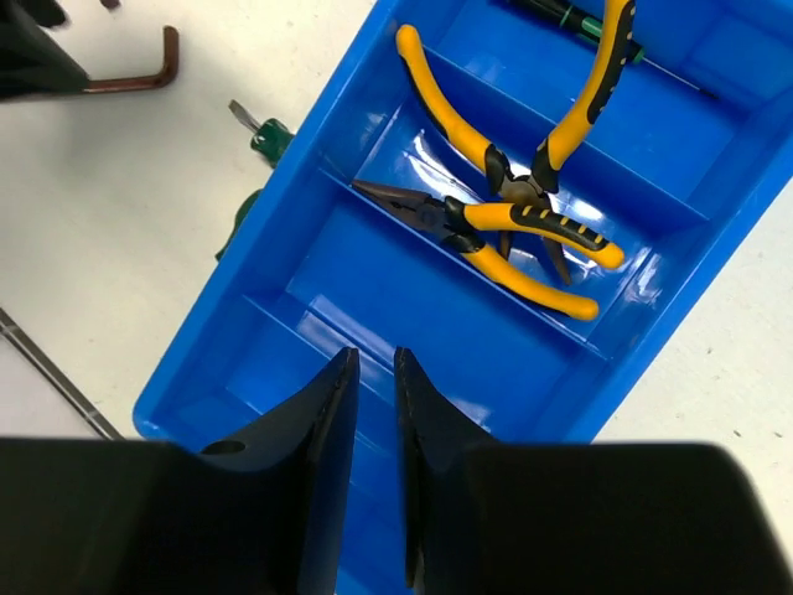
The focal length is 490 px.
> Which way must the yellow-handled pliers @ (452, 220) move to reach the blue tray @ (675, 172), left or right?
right
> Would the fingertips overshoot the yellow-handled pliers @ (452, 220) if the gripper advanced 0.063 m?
No
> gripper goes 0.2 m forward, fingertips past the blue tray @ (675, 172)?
Yes
